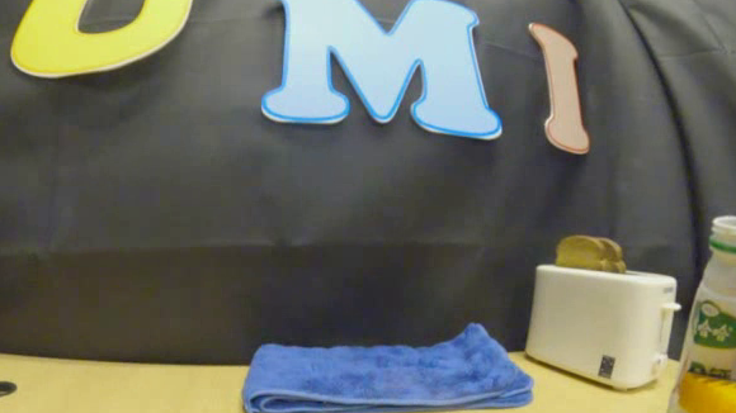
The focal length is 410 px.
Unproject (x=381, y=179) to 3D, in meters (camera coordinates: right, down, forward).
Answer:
(0.020, -0.045, 0.583)

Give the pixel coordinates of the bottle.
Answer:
[720,335]

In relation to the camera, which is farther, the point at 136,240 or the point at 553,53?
the point at 553,53

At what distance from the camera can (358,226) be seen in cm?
56.7

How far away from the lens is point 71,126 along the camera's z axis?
0.46 meters

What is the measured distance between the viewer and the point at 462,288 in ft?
2.01

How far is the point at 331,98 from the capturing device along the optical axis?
574mm

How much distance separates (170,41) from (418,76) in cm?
38.1

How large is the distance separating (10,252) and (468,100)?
757mm

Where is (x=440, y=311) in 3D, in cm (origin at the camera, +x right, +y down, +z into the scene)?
(11.7, 17.8, 60.3)

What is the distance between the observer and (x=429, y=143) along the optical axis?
612 millimetres

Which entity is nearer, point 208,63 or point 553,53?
point 208,63

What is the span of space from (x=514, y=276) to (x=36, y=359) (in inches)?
31.88

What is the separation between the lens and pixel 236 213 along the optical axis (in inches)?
20.45

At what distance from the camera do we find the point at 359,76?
0.59m

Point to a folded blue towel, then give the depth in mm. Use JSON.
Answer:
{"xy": [386, 376], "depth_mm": 429}

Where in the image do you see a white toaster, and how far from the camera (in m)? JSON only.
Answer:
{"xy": [598, 326], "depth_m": 0.488}

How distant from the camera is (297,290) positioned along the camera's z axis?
0.54 m

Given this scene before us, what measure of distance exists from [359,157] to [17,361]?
2.118 ft

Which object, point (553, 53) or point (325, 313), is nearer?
point (325, 313)
